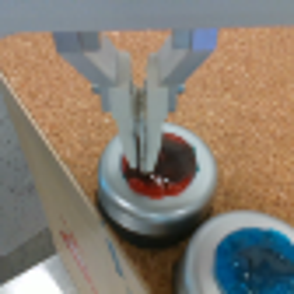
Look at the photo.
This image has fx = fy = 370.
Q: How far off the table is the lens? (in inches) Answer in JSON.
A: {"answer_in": 8.0}
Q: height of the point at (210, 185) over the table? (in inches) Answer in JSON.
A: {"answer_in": 1.4}
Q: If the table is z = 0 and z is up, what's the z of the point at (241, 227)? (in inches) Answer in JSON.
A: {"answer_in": 1.7}
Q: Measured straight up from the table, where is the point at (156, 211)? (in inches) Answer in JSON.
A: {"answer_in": 1.4}
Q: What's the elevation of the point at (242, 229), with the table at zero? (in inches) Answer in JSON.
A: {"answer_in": 1.7}
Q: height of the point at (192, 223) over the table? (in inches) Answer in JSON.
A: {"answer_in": 0.9}
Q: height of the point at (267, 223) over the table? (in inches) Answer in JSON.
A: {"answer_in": 1.6}
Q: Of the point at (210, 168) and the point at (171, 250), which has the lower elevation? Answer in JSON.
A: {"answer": "point at (171, 250)"}
